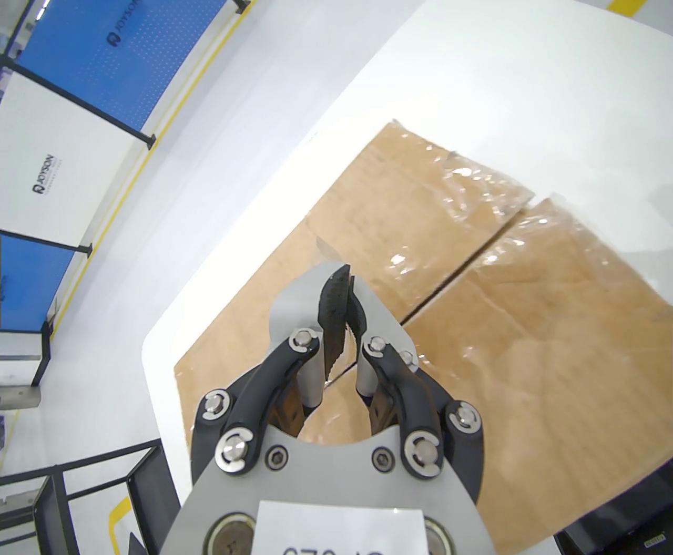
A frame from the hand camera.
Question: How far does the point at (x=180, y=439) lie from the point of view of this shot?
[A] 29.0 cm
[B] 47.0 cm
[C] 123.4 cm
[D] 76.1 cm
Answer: B

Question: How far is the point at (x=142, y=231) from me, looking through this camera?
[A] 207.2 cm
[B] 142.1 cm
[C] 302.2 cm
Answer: A

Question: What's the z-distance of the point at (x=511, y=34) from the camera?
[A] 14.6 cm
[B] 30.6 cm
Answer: B

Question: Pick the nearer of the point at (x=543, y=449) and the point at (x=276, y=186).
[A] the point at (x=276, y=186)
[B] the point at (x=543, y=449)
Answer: B

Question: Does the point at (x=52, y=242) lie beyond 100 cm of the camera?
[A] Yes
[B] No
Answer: A

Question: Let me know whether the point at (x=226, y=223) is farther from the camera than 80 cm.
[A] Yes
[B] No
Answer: A

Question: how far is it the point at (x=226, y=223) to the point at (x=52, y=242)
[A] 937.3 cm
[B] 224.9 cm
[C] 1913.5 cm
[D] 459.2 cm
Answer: B

